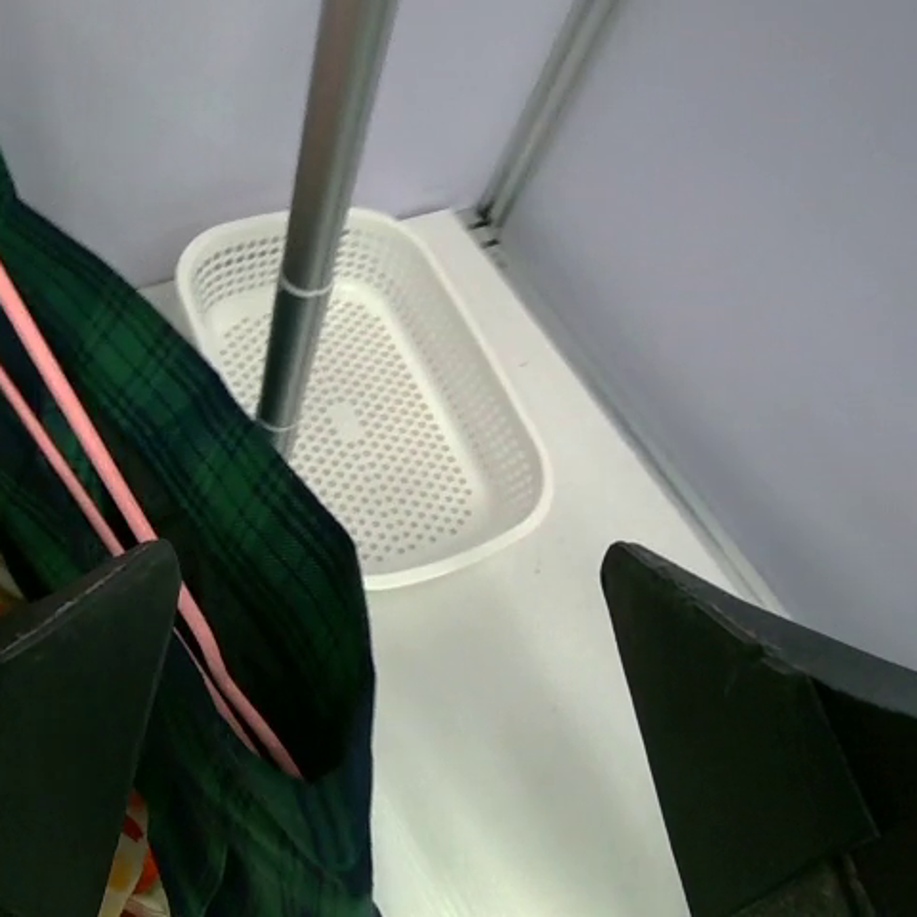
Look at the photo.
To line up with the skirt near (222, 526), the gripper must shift left.
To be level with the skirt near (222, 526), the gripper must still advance 2.8 in.
